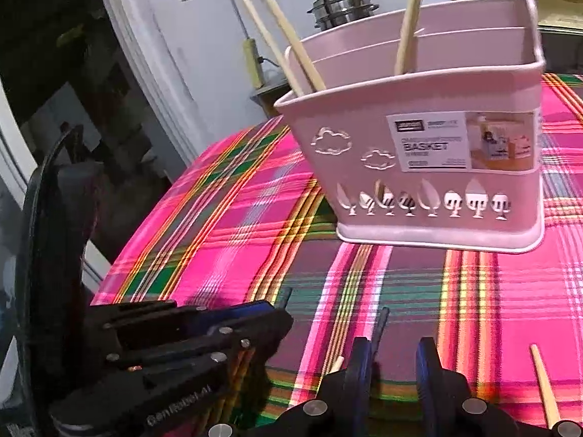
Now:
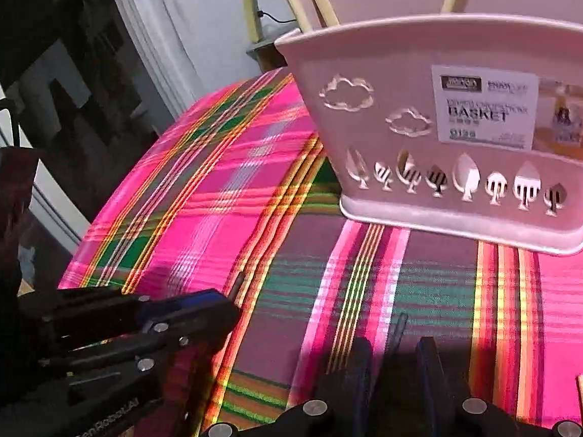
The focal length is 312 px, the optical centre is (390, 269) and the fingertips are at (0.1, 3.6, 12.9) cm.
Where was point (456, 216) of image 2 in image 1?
[427, 230]
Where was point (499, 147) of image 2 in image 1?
[447, 170]
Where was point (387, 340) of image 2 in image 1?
[373, 330]
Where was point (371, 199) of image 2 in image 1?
[360, 224]
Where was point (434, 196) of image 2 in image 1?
[407, 216]
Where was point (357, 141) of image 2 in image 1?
[343, 177]
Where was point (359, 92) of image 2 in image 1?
[339, 139]
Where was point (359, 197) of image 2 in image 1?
[351, 223]
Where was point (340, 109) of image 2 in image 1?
[327, 153]
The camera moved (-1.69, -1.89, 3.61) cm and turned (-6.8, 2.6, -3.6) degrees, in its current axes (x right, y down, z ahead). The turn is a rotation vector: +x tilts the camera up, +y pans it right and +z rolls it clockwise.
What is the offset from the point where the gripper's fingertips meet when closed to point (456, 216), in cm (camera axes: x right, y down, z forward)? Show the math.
Same point in image 1: (427, 230)
Lens distortion: small
Without the rotation = (427, 230) rotated by (6.8, -2.6, 3.6) degrees = (417, 194)
Disparity in x = 417 - 456 = -39 px
Pixels from centre = 417 - 390 = 27 px
Depth = (focal length * move right - pixels from centre * move ahead) / disparity = (312 * (-1.69) - 27 * 3.61) / (-39) = (-527.28 - 97.47) / (-39) = -624.75 / (-39) = 16.0 cm
Right of the camera = (x - centre x) * depth / focal length = (456 - 390) * 16.0 / 312 = 3.4 cm
Down from the camera = (y - centre y) * depth / focal length = (216 - 269) * 16.0 / 312 = -2.7 cm
Offset = (right, down, depth) - fingertips = (3.4, -2.7, 16.0) - (0.1, 3.6, 12.9) = (3.3, -6.3, 3.1) cm
Would the fingertips close on that exact spot? no
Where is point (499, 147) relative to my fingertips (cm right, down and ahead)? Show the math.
Same point in image 1: (447, 170)
Lens distortion: too large to triangulate
Estimated depth ~ 11.1 cm
Right of the camera ~ 4.3 cm
Down from the camera ~ -4.8 cm
Offset = (right, down, depth) - fingertips = (4.3, -4.8, 11.1) - (0.1, 3.6, 12.9) = (4.2, -8.4, -1.8) cm
Would the fingertips close on that exact spot? no
